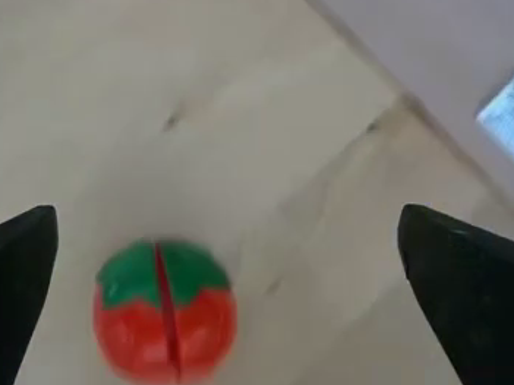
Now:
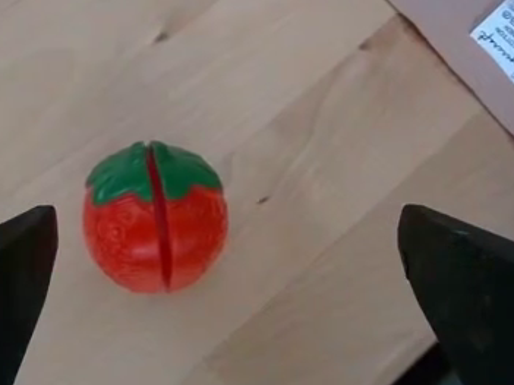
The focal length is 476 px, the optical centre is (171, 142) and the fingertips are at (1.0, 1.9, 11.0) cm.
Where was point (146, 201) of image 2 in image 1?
[155, 306]
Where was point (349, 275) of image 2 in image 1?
[363, 364]
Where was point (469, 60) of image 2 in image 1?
[477, 141]
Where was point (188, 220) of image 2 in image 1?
[196, 323]
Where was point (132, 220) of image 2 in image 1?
[141, 323]
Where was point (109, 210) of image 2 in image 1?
[118, 311]
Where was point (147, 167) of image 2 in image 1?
[155, 271]
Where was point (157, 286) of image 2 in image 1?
[167, 380]
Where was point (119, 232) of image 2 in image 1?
[128, 333]
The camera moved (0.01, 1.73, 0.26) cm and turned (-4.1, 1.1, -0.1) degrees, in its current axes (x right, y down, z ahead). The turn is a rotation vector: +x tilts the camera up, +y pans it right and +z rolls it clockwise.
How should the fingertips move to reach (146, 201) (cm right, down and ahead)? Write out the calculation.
In image 1: (155, 306)
Lens distortion: small
Corrected for the turn = (155, 306) rotated by (4.1, -1.1, 0.1) degrees = (146, 269)
Parallax in y = 269 - 201 = 68 px
Pixels from centre = 269 - 142 = 127 px
Depth = (focal length × move down - pixels from centre × move ahead) / parallax = (476 × 1.73 - 127 × 0.26) / 68 = (823.48 - 33.02) / 68 = 790.46 / 68 = 11.6 cm
Right of the camera = (x - centre x) × depth / focal length = (146 - 171) × 11.6 / 476 = -0.6 cm
Down from the camera = (y - centre y) × depth / focal length = (201 - 142) × 11.6 / 476 = 1.4 cm
From the fingertips = (right, down, depth) - fingertips = (-0.6, 1.4, 11.6) - (1.0, 1.9, 11.0) = (-1.6, -0.5, 0.6) cm
Would closing now pinch that exact spot? maybe
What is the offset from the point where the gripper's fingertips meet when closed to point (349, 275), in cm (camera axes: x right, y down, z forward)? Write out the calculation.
In image 1: (363, 364)
Lens distortion: small
Corrected for the turn = (363, 364) rotated by (4.1, -1.1, 0.1) degrees = (347, 323)
Parallax in y = 323 - 275 = 48 px
Pixels from centre = 323 - 142 = 181 px
Depth = (focal length × move down - pixels from centre × move ahead) / parallax = (476 × 1.73 - 181 × 0.26) / 48 = (823.48 - 47.06) / 48 = 776.42 / 48 = 16.2 cm
Right of the camera = (x - centre x) × depth / focal length = (349 - 171) × 16.2 / 476 = 6.1 cm
Down from the camera = (y - centre y) × depth / focal length = (275 - 142) × 16.2 / 476 = 4.5 cm
From the fingertips = (right, down, depth) - fingertips = (6.1, 4.5, 16.2) - (1.0, 1.9, 11.0) = (5.1, 2.6, 5.2) cm
Would closing now pinch that exact spot? no
